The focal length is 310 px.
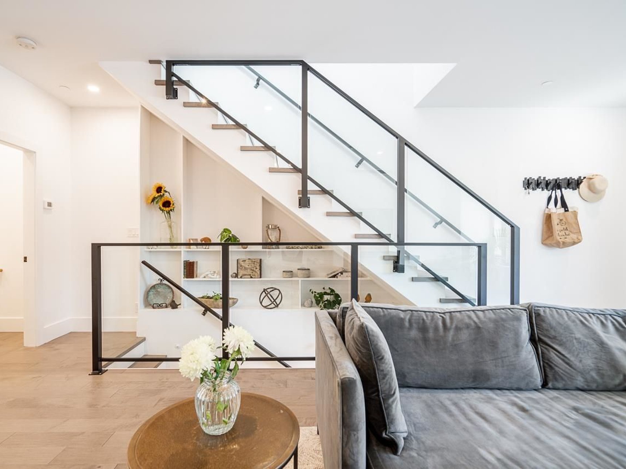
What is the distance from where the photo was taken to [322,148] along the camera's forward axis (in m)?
3.17

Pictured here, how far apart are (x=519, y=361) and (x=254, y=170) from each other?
2.49 metres

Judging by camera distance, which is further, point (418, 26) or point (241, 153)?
point (241, 153)

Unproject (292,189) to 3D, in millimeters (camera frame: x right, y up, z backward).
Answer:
(-211, 449, -3054)

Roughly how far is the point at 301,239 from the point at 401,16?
2746 millimetres

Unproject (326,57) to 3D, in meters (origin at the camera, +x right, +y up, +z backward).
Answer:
(0.12, 1.69, -2.95)

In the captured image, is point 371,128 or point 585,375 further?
point 371,128

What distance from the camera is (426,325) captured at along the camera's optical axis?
1.59m

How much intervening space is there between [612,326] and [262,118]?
9.87ft

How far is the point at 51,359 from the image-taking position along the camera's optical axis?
114 inches

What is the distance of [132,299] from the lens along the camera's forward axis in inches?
124

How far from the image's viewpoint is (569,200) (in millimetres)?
4045

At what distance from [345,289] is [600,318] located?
67.2 inches

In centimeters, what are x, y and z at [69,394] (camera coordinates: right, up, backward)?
(-186, -122, -224)

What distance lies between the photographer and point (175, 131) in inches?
157

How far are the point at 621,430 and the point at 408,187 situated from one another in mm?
2374

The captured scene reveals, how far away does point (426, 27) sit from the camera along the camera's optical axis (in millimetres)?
2473

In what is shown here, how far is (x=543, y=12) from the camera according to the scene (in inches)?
90.9

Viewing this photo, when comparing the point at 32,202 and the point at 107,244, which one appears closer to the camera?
the point at 107,244

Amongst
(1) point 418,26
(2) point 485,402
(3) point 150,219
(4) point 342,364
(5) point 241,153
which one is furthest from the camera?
(3) point 150,219

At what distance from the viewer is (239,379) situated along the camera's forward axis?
2.50 metres

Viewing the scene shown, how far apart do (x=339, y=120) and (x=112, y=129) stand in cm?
299

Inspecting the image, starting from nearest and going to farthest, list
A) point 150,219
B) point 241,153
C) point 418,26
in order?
1. point 418,26
2. point 241,153
3. point 150,219
